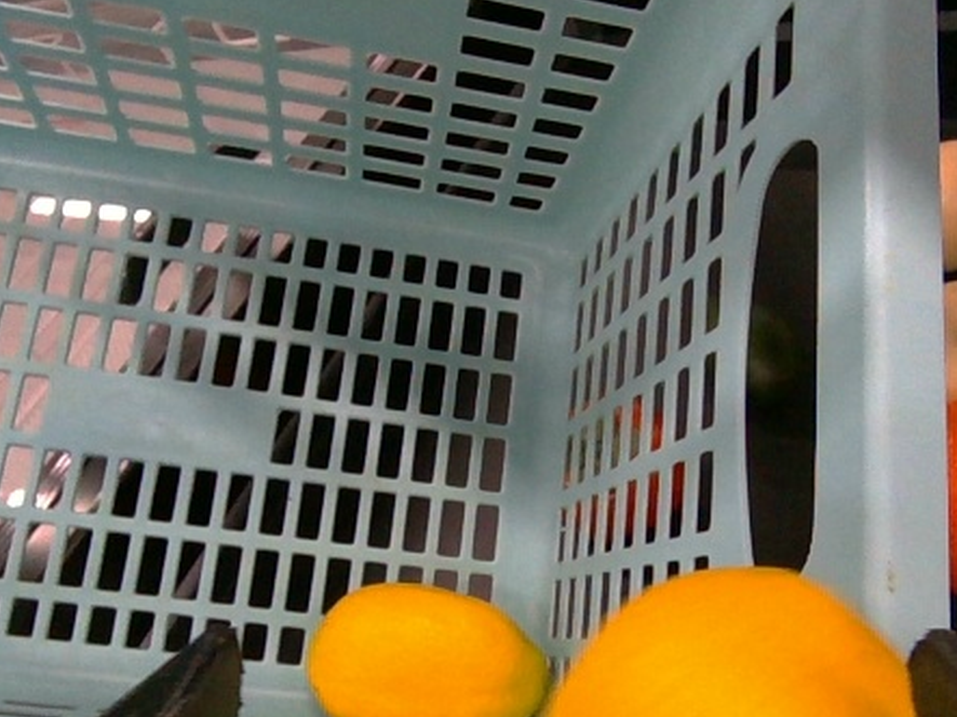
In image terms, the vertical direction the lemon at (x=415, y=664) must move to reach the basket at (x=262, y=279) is up.
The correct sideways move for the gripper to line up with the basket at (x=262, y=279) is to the left.
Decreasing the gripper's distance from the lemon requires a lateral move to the left.
